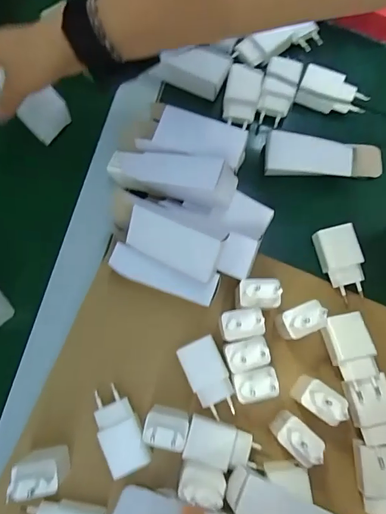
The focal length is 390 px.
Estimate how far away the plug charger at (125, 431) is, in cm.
38.1
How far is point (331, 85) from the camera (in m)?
0.450
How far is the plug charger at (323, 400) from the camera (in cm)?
37.3
